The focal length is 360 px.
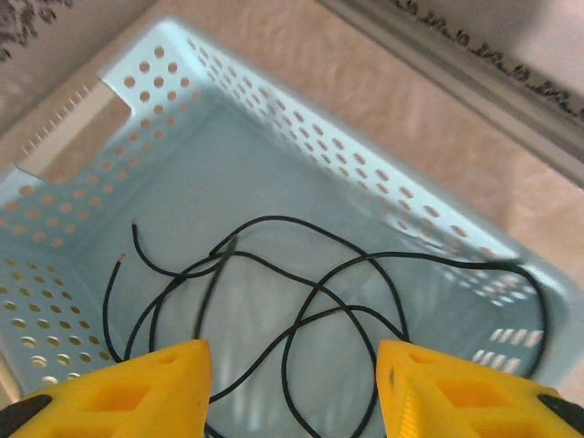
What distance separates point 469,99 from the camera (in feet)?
0.89

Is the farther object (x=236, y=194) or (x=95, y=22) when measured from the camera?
(x=95, y=22)

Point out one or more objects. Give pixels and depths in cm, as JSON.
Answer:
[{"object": "basket", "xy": [274, 119], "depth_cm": 24.0}]

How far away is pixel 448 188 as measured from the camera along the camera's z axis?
23.7 cm

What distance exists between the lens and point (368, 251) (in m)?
0.23

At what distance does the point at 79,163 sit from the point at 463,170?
0.883 feet

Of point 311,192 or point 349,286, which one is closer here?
point 349,286

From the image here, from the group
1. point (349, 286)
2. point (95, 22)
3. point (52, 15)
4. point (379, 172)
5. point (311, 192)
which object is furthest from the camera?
point (95, 22)

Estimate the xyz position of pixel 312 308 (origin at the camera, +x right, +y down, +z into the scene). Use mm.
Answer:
(13, 56, 232)

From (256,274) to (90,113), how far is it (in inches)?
6.25

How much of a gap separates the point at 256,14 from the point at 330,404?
0.33m

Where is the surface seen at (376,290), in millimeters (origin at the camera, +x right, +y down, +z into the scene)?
(53, 42, 225)

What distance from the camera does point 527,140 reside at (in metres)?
0.25

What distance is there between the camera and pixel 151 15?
14.87 inches

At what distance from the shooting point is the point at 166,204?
11.34 inches

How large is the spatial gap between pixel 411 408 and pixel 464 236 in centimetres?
10.9

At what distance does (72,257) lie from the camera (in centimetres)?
29.4

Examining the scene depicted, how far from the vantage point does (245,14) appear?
0.34 m
